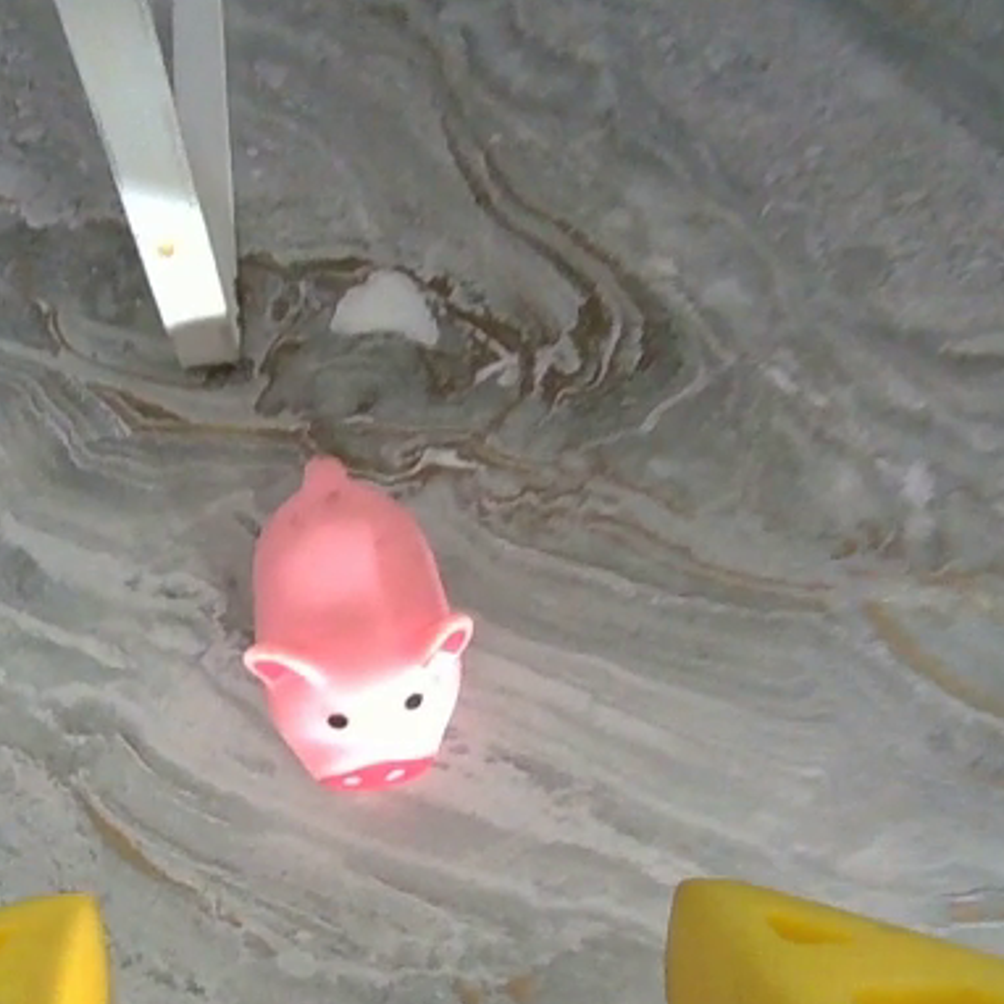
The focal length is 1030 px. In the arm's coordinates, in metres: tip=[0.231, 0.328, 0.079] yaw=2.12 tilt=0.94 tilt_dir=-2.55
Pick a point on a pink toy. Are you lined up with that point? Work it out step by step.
Pink toy: pixel (358, 647)
Where the gripper would land if lowered vertically: (419, 1001)
Offset right in the picture ≈ -0.006 m
Offset up in the picture ≈ 0.045 m
Picture right, in the arm's axes = (cos(yaw), sin(yaw)) = (cos(2.12), sin(2.12)) = (-0.522, 0.853)
Picture up, in the arm's axes = (-sin(yaw), cos(yaw)) = (-0.853, -0.522)
Move = offset right · picture right + offset up · picture up = -0.006 · (-0.522, 0.853) + 0.045 · (-0.853, -0.522) = (-0.035, -0.029) m
Target = tip + move = (0.231, 0.328) + (-0.035, -0.029) = (0.196, 0.299) m
Length of the move = √((-0.035)² + (-0.029)²) = 0.045 m
Lined up (within 0.02 m)? 0.045 ≥ 0.02, so no
